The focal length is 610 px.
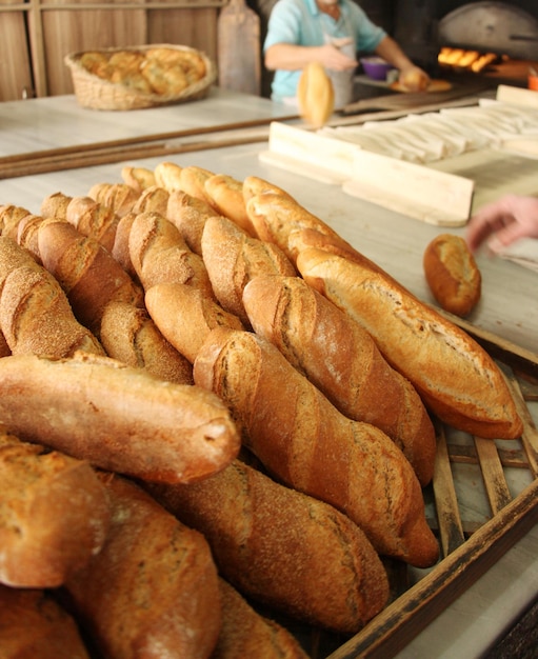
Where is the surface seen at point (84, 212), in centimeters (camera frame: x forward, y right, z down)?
(123, -37, -24)

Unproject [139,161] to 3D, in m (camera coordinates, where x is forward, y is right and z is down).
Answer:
(2.32, -0.49, -0.64)

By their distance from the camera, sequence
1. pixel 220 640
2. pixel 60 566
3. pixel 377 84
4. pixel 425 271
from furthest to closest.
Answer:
1. pixel 377 84
2. pixel 425 271
3. pixel 220 640
4. pixel 60 566

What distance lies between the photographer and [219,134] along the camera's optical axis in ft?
9.39

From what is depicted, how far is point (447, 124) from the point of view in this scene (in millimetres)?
2592

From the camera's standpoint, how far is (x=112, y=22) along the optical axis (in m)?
5.03

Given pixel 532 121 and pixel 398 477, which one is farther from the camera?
pixel 532 121

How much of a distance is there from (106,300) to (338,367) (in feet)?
1.31

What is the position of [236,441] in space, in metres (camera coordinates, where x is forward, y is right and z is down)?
(0.58, -0.03, 0.11)

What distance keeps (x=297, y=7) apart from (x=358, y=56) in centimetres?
192

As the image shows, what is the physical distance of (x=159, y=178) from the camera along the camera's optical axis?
1580 mm

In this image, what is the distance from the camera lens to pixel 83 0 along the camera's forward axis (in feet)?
15.6

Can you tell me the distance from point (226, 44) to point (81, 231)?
15.3 feet

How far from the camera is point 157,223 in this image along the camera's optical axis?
1.10 meters

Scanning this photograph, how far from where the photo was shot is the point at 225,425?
59cm

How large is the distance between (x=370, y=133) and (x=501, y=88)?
140cm

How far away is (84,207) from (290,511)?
0.82 meters

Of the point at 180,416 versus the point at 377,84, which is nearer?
the point at 180,416

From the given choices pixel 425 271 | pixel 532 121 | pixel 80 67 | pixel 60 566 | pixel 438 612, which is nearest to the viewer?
pixel 60 566

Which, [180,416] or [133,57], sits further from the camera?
[133,57]

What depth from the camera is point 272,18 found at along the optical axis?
13.1ft

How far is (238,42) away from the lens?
17.3 feet

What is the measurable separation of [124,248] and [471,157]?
1.72 meters
